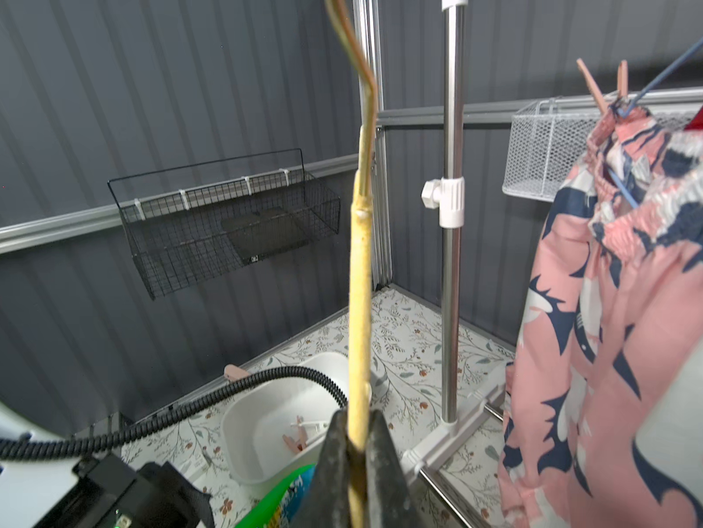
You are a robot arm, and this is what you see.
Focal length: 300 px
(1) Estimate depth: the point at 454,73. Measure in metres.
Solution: 0.28 m from the camera.
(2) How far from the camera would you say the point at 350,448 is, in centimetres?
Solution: It's about 8 cm away.
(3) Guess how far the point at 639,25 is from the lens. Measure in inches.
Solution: 14 in from the camera.
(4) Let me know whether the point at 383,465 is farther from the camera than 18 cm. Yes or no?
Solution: No.
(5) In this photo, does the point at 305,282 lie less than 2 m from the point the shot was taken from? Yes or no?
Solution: Yes.
